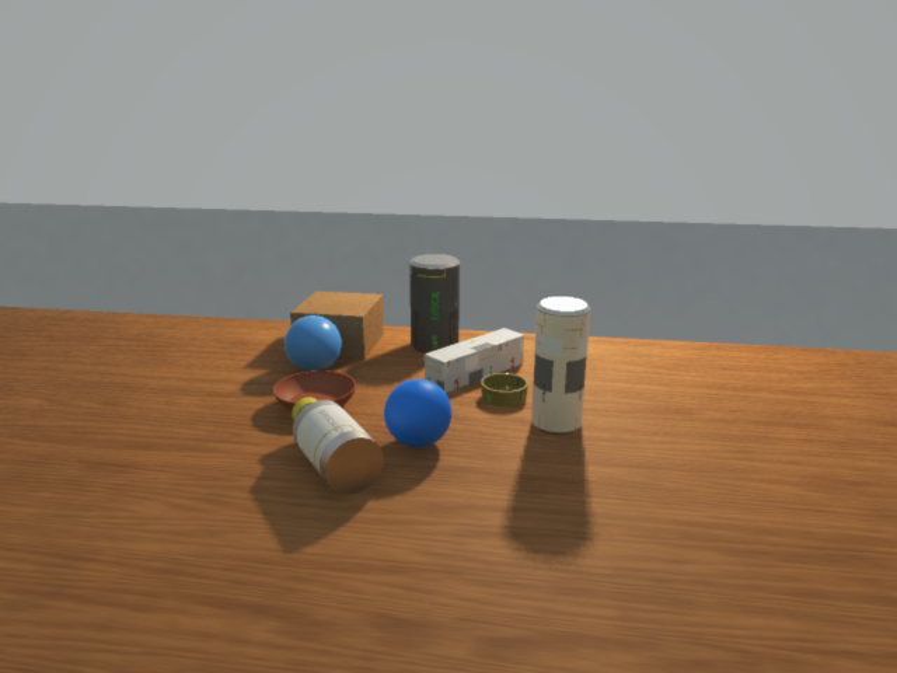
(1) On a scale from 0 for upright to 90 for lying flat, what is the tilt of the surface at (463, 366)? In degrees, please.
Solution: Approx. 0 deg
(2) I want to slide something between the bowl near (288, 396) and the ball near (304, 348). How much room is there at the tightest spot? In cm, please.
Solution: Approx. 2.7 cm
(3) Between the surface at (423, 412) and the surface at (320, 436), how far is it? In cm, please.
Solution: Approx. 10.0 cm
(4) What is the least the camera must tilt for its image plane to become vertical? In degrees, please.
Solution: Approx. 20 deg
